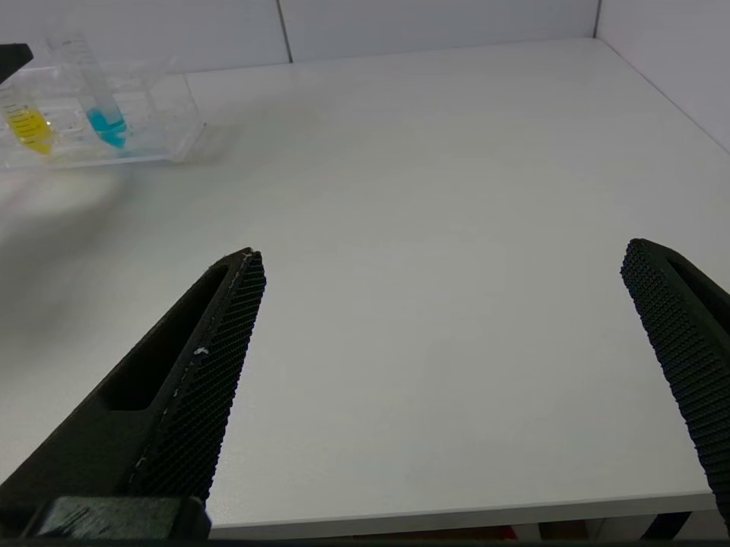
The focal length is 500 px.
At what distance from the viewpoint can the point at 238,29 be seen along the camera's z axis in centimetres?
67.8

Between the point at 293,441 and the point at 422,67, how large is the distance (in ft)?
1.704

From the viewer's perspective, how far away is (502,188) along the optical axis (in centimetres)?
41.0

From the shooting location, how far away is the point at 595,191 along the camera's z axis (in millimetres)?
390

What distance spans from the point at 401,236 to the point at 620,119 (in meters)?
0.274

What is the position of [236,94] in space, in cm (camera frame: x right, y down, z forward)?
(-15.6, -22.0, 62.6)

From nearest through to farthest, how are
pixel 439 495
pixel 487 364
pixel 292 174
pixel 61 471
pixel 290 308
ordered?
1. pixel 61 471
2. pixel 439 495
3. pixel 487 364
4. pixel 290 308
5. pixel 292 174

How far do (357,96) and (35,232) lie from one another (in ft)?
1.146

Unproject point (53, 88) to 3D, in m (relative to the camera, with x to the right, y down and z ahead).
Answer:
(-0.304, -0.182, 0.512)

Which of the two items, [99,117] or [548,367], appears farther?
[99,117]

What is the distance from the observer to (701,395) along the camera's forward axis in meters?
0.083

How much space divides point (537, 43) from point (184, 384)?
70.5 cm

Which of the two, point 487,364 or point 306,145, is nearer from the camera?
point 487,364

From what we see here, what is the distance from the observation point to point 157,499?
63 mm

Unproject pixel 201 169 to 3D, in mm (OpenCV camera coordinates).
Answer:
(-156, -99, 491)

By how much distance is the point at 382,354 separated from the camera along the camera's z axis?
0.971 feet

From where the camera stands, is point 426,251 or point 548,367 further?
point 426,251

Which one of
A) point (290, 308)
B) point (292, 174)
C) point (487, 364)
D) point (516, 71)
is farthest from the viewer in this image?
point (516, 71)

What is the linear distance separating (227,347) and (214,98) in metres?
0.598

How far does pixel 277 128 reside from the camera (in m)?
0.543

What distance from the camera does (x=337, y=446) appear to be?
0.845 feet

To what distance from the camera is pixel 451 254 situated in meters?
0.355

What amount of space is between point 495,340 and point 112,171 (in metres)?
0.410
